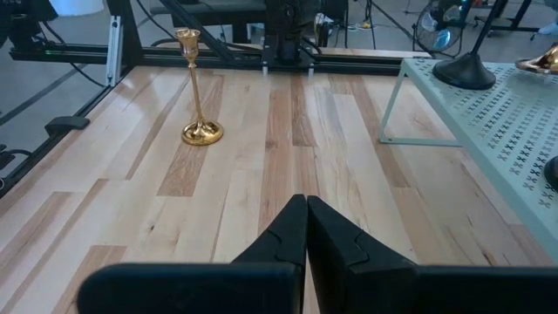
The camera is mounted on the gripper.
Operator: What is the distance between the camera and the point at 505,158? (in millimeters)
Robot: About 226mm.
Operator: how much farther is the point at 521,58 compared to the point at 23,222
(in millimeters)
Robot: About 2773mm.
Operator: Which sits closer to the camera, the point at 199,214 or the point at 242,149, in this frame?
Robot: The point at 199,214.
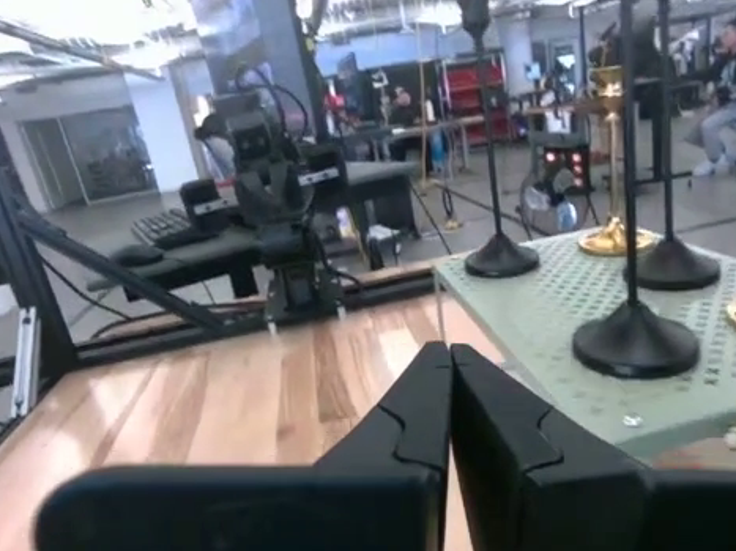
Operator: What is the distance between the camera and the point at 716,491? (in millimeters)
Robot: About 33mm.
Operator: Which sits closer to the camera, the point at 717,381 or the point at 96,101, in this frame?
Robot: The point at 717,381.
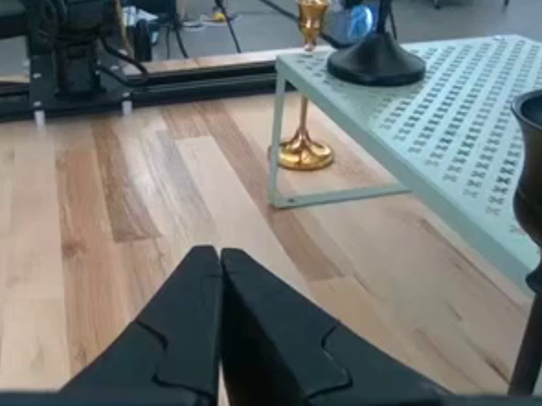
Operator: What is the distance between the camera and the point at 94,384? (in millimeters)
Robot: About 58mm.
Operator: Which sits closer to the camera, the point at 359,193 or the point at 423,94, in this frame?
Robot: The point at 423,94.
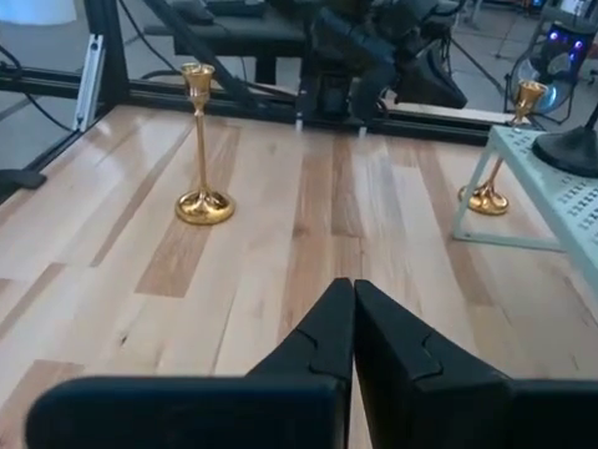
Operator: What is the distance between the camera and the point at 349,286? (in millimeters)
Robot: About 97mm.
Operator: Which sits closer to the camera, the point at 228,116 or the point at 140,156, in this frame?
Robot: The point at 140,156.
